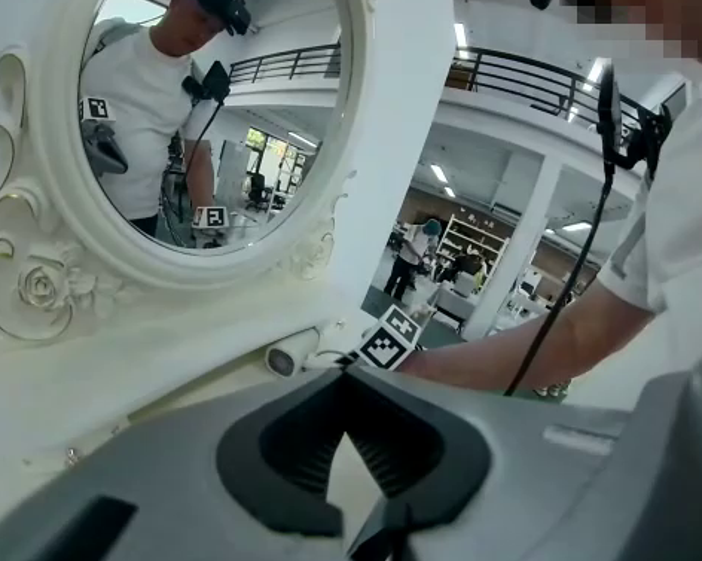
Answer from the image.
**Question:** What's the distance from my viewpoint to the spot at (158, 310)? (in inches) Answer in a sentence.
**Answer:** In this image, the depth of the spot at (158, 310) is roughly 10.7 inches.

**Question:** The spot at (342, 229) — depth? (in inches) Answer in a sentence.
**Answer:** The distance between the lens and the spot at (342, 229) is 25.1 inches.

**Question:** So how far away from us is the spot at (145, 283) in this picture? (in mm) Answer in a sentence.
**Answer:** The spot at (145, 283) appears at a camera distance of 235 millimeters.

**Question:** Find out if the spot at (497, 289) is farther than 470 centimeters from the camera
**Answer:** No

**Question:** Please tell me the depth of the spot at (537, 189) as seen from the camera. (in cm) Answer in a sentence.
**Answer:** The distance from the camera to the spot at (537, 189) is 205.1 centimeters.

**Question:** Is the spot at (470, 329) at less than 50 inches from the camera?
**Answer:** No

